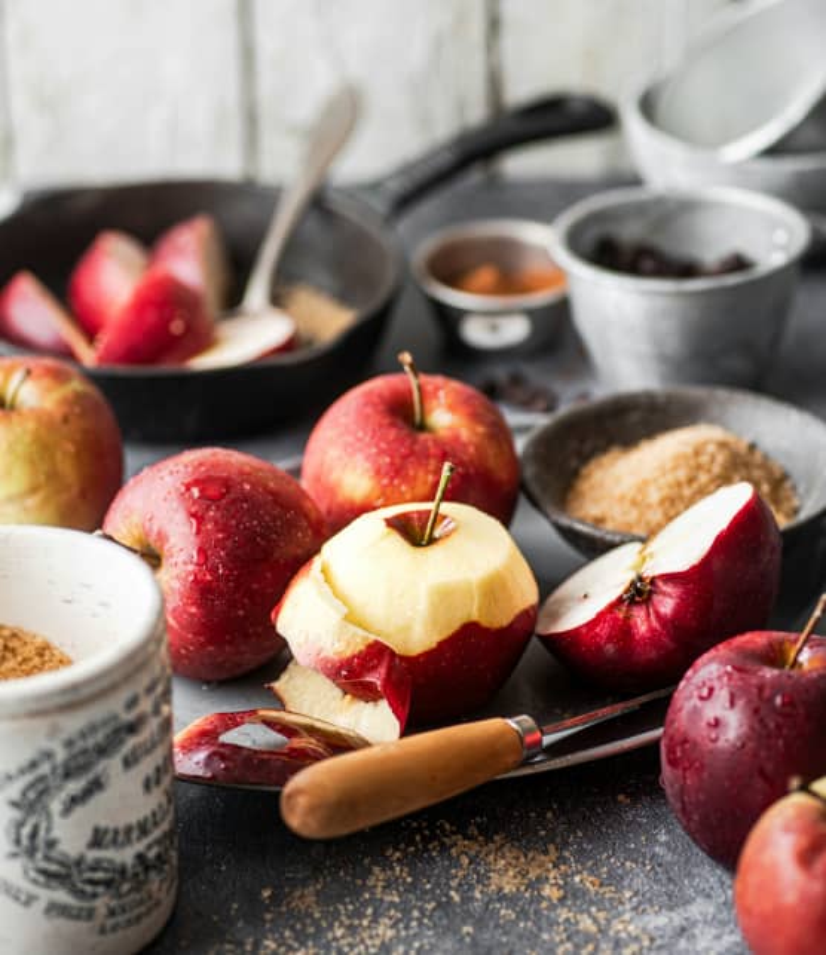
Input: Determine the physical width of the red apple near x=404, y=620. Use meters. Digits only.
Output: 0.081
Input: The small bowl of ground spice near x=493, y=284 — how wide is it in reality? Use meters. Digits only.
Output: 0.064
